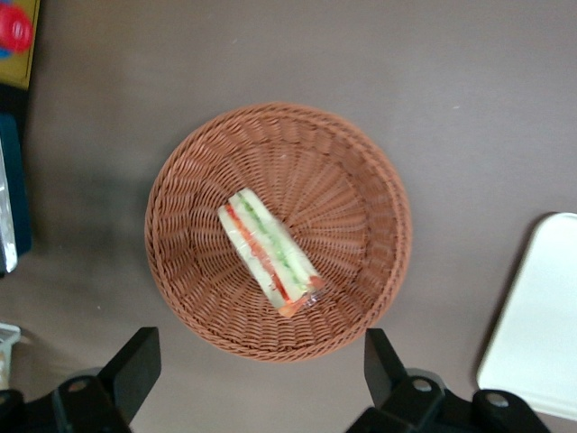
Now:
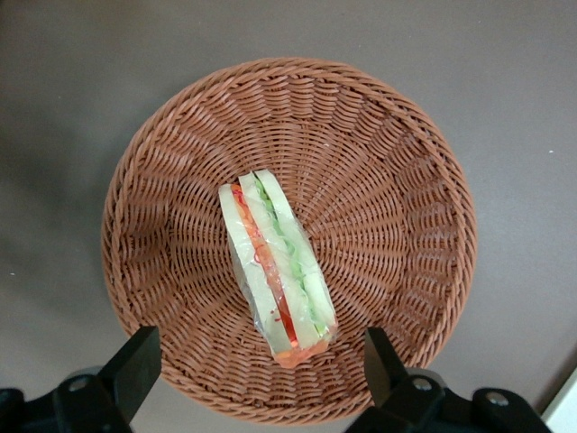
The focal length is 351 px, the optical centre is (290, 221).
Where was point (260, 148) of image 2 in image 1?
[237, 173]
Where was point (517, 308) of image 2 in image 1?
[464, 232]
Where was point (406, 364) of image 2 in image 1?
[381, 295]
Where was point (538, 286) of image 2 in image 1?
[476, 211]
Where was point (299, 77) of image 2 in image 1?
[246, 120]
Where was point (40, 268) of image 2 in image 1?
[115, 298]
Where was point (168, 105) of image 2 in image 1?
[165, 166]
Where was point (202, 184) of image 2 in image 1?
[205, 210]
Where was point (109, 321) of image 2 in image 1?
[172, 321]
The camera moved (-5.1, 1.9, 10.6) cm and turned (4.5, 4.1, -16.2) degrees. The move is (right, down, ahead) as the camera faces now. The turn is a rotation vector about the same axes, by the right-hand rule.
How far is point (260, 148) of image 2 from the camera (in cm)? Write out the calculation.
Same point in image 1: (237, 173)
Lens distortion: small
Corrected for the turn = (237, 173) rotated by (-4.5, -4.1, 16.2) degrees = (224, 184)
Parallax in x = 224 − 260 = -36 px
Pixels from centre = 224 − 290 = -66 px
Depth = (focal length × move right − pixels from centre × move ahead) / parallax = (351 × (-5.1) − (-66) × 10.6) / (-36) = (-1790.1 − (-699.6)) / (-36) = -1090.5 / (-36) = 30.3 cm
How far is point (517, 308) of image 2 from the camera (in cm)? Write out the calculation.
Same point in image 1: (464, 232)
Lens distortion: small
Corrected for the turn = (464, 232) rotated by (-4.5, -4.1, 16.2) degrees = (422, 302)
Parallax in x = 422 − 517 = -95 px
Pixels from centre = 422 − 290 = 132 px
Depth = (focal length × move right − pixels from centre × move ahead) / parallax = (351 × (-5.1) − 132 × 10.6) / (-95) = (-1790.1 − 1399.2) / (-95) = -3189.3 / (-95) = 33.6 cm
